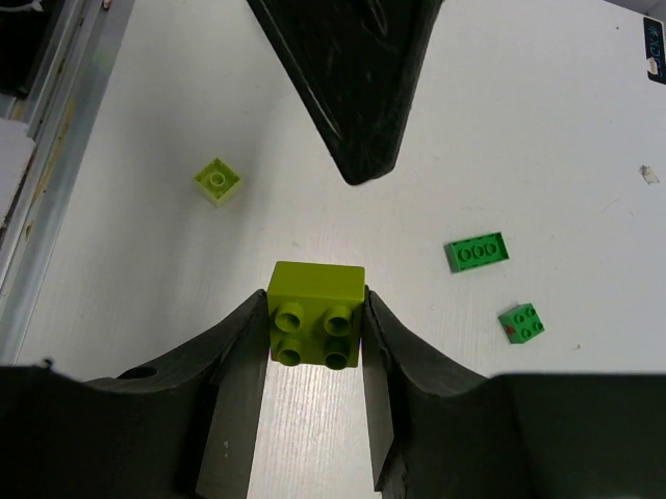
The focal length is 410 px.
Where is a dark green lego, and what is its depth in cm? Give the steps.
Pixel: (521, 322)
Endpoints: (506, 332), (537, 315)
Span in the image = sqrt((537 - 506)**2 + (332 - 315)**2) = 35 px
Actual span ~ 3.6 cm
Distance = focal length * actual span / span in the image = 410 * 3.6 / 35 = 42.2 cm
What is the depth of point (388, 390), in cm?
7.2
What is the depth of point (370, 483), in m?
0.362
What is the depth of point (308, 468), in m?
0.352
